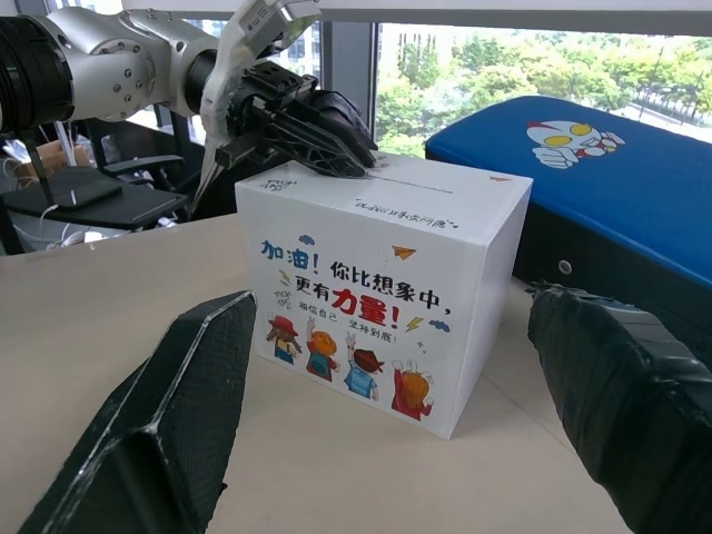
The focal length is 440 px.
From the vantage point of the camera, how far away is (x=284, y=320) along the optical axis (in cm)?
30.6

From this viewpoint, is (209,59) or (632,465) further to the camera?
(209,59)

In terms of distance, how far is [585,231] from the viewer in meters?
0.337

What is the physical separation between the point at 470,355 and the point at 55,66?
0.975 feet

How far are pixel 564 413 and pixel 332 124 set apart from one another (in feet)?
0.784

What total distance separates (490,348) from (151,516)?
30.2cm

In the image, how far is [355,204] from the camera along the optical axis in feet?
0.820

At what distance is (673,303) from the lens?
0.998ft

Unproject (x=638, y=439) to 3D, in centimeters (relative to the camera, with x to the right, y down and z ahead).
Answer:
(4.3, 2.6, 6.6)

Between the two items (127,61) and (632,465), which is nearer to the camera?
(632,465)

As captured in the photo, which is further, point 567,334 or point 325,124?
point 325,124

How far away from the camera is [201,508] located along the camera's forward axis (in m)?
0.068

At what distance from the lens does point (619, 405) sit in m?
0.069

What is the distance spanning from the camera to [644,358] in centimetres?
6.6

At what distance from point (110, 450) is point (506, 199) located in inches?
9.82

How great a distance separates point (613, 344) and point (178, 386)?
6.9cm

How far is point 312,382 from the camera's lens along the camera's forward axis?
12.20 inches

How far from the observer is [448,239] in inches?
8.61

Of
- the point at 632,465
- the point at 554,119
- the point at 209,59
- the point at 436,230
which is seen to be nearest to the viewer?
the point at 632,465

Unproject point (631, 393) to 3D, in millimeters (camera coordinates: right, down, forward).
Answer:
(43, 19, 67)

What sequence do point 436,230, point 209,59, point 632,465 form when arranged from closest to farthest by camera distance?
point 632,465 → point 436,230 → point 209,59

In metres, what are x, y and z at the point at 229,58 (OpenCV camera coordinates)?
(-0.076, -0.133, 0.272)

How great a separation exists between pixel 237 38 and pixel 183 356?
25.6 centimetres
